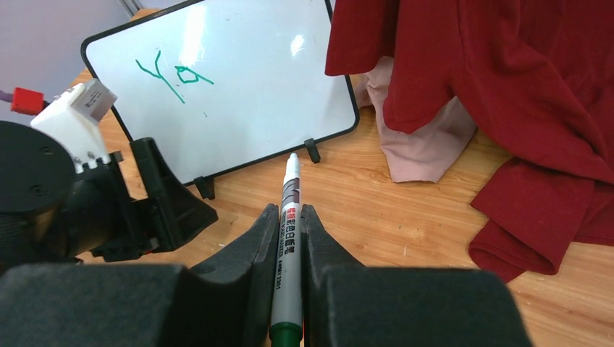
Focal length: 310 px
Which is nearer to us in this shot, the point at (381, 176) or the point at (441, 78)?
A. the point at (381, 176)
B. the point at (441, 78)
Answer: B
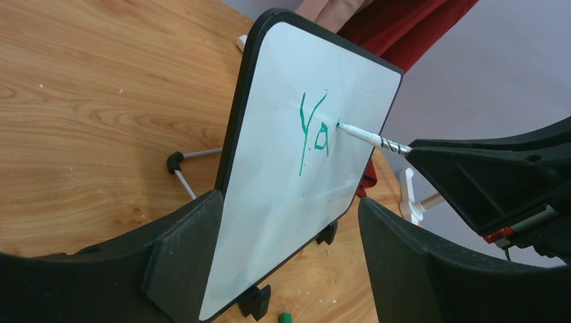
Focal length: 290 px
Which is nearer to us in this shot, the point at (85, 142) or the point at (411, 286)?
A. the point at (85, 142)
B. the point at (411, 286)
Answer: B
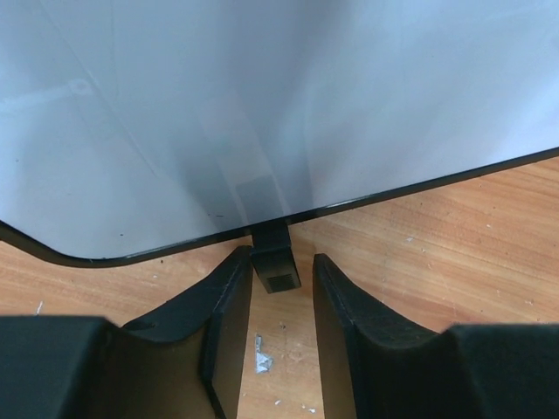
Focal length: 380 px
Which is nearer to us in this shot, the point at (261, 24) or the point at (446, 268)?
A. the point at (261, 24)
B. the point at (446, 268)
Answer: A
